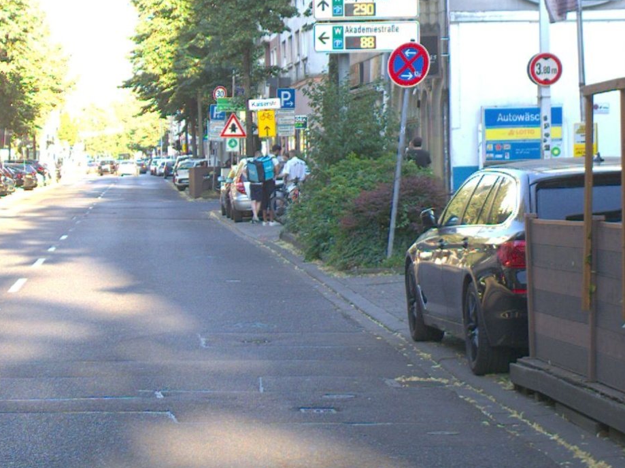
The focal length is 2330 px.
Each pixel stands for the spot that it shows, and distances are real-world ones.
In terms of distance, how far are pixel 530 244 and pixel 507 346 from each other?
81 centimetres

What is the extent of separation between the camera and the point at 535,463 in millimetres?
11902

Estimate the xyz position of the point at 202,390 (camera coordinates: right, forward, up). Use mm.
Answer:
(-730, 15426, -1034)

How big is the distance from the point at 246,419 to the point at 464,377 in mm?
3405

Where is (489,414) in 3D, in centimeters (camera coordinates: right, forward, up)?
(107, 1418, -109)

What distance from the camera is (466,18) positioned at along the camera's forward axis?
5276 cm

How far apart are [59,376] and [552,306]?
12.2 feet

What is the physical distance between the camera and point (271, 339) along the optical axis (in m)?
20.0

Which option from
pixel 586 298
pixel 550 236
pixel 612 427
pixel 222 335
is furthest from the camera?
pixel 222 335

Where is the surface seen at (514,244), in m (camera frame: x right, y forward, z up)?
(1.37, 15.91, -0.07)

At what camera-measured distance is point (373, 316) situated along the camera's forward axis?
22.9 meters

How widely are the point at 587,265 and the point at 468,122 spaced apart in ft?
128

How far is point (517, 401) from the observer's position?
1501 centimetres

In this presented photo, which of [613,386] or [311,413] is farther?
[311,413]

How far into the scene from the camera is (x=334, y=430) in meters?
13.3

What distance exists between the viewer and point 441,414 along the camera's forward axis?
1411 cm

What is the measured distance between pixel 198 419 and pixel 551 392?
236cm

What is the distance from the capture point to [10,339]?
19.7 m

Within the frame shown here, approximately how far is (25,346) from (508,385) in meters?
4.87

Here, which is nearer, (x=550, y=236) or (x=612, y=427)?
(x=612, y=427)

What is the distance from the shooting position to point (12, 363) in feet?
57.3

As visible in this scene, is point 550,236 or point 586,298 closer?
point 586,298

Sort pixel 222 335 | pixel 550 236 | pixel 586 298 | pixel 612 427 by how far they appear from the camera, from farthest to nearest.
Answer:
pixel 222 335 > pixel 550 236 > pixel 586 298 > pixel 612 427
